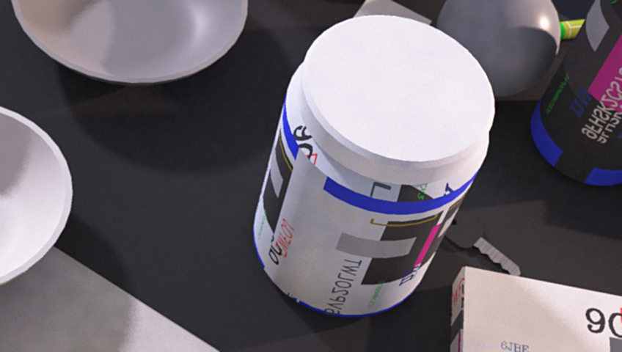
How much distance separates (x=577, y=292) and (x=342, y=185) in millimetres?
158

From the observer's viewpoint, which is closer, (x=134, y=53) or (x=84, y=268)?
(x=84, y=268)

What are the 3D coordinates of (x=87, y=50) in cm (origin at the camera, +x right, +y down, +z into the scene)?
(-11.7, -6.6, 57.2)

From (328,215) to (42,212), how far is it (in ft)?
0.463

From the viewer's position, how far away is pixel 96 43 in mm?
576

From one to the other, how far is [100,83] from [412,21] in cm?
18.6

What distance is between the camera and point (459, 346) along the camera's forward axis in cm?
49.6

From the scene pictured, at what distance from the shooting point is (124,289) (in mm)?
500

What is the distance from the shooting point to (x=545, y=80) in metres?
0.626

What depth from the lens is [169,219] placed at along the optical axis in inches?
20.70

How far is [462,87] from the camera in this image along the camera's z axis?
443 millimetres

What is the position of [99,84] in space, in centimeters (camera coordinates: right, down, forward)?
(-11.0, -4.7, 56.6)

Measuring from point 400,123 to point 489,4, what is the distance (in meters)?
0.163

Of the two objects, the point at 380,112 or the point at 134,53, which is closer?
the point at 380,112

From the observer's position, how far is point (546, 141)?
578 mm

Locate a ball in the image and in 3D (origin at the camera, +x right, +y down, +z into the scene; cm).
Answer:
(505,39), at (10.0, -7.0, 56.0)

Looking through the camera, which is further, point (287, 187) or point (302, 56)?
point (302, 56)

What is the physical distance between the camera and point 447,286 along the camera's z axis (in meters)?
0.533
